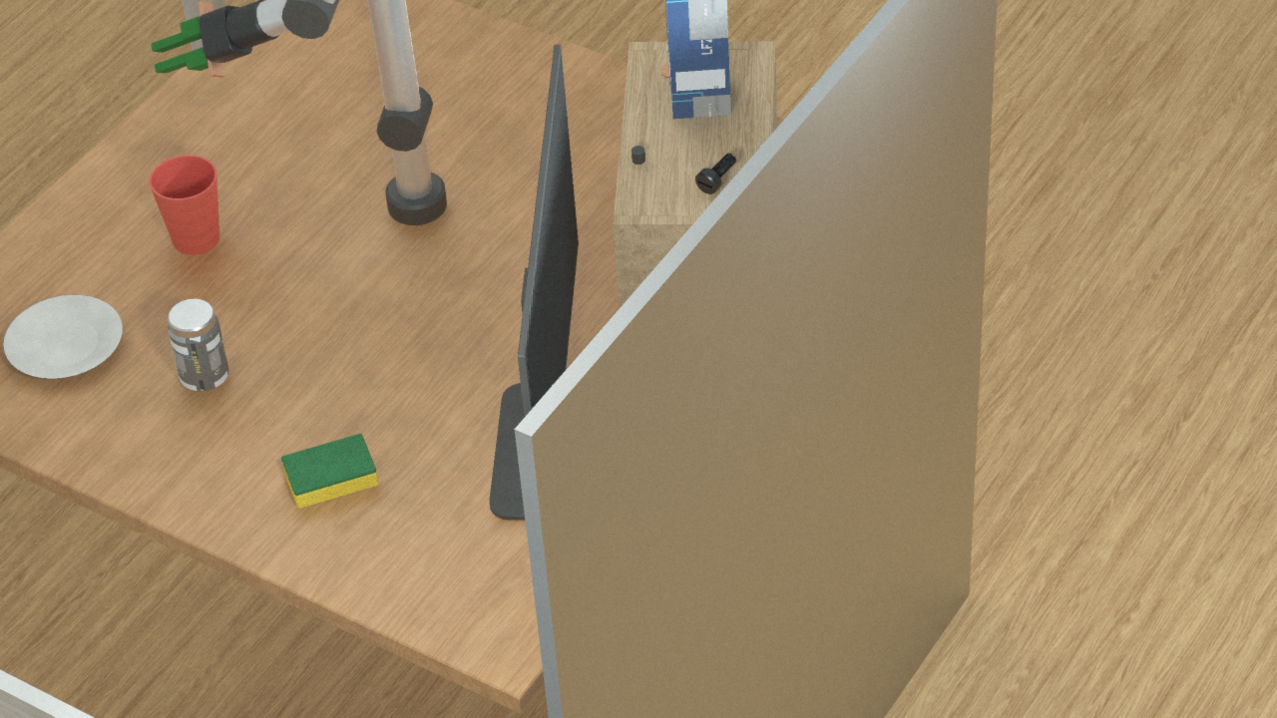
Estimate, in the real 3D scene, the distance from the jar at column 198, row 345 to the bolt at column 714, row 175.
2.2 ft
Range to the plate at column 63, row 336?
12.0 ft
Find the difference in distance from the camera, the spot at column 1065, row 613 versus the bolt at column 714, row 175.
3.0 ft
